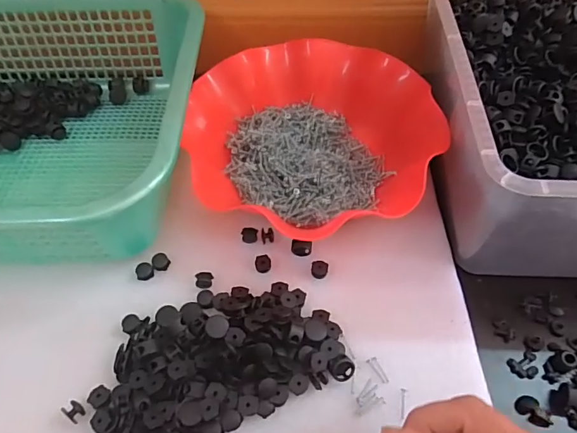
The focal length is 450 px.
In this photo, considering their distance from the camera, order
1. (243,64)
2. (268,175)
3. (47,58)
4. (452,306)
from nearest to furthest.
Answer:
1. (452,306)
2. (268,175)
3. (243,64)
4. (47,58)

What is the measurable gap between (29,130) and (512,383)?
487 millimetres

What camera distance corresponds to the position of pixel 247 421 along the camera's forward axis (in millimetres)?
302

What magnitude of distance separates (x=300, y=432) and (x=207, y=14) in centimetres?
40.9

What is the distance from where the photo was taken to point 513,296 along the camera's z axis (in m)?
0.361

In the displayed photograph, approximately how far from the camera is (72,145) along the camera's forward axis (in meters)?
0.454

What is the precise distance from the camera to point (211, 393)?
0.976 ft

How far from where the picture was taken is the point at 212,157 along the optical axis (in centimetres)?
41.0

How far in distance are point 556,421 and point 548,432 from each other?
0.011m

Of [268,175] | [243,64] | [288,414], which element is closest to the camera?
[288,414]

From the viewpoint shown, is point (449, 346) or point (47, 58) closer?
point (449, 346)

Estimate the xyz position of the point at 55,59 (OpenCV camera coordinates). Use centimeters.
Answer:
(-25.5, -17.2, 49.6)

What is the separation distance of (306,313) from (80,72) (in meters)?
0.377

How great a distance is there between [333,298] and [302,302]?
2.6 cm

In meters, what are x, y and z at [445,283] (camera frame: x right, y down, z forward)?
(0.127, 0.054, 0.358)

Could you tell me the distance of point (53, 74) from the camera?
19.83 inches

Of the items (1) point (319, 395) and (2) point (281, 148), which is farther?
(2) point (281, 148)

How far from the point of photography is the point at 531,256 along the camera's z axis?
343 mm

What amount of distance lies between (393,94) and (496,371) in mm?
256

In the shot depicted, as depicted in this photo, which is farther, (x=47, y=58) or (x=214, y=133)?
(x=47, y=58)

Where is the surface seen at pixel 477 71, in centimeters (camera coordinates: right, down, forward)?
(15.9, -12.2, 37.4)

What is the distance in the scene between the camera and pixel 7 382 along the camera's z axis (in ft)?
1.077

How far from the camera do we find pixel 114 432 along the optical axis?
287mm
